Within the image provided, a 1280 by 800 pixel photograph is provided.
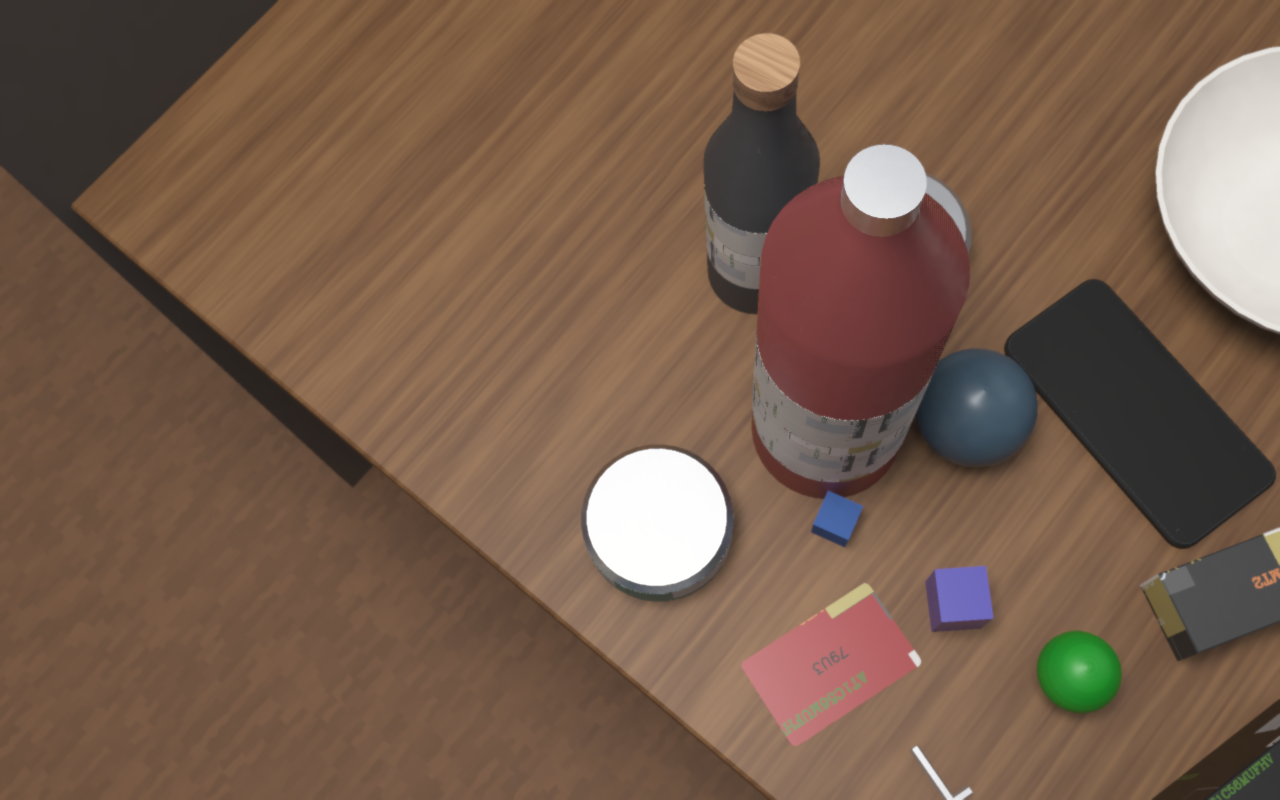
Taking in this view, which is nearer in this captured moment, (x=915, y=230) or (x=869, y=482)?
(x=915, y=230)

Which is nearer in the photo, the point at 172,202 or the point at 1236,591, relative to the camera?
the point at 1236,591

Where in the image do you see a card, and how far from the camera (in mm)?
(830,664), 742 mm

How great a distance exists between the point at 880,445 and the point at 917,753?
6.86 inches

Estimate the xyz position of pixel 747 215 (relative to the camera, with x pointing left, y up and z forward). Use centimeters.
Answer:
(-5.5, 9.4, 68.3)

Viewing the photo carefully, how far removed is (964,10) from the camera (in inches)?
34.07

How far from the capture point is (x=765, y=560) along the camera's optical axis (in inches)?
30.04

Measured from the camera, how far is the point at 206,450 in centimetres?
156.0

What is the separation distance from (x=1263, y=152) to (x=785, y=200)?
34.1cm

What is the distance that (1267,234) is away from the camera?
80.0cm

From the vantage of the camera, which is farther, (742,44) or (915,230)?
(742,44)

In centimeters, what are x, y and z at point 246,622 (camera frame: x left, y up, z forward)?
(44.0, -24.9, 149.4)

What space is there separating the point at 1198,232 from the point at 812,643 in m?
0.338

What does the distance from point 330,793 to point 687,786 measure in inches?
15.06

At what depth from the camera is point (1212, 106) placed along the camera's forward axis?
793mm

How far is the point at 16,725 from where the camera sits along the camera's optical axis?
1475 millimetres

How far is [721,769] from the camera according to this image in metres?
1.413

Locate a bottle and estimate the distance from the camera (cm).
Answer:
[754, 166], 65.4 cm

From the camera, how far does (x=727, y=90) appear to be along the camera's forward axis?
0.858m
